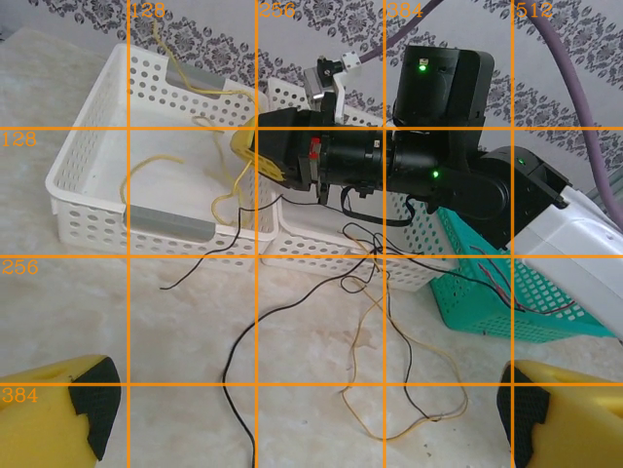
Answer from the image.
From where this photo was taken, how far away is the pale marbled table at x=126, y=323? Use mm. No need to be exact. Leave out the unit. 350
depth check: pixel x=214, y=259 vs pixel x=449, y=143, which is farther pixel x=214, y=259
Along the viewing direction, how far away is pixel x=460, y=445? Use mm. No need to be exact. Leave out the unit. 417
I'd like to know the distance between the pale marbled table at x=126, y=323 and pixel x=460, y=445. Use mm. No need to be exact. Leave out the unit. 374
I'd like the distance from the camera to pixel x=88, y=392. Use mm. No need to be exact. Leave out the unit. 83
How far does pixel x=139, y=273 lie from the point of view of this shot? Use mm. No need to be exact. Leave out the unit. 389
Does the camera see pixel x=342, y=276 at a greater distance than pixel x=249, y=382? Yes
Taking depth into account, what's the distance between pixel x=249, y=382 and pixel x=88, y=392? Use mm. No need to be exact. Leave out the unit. 300
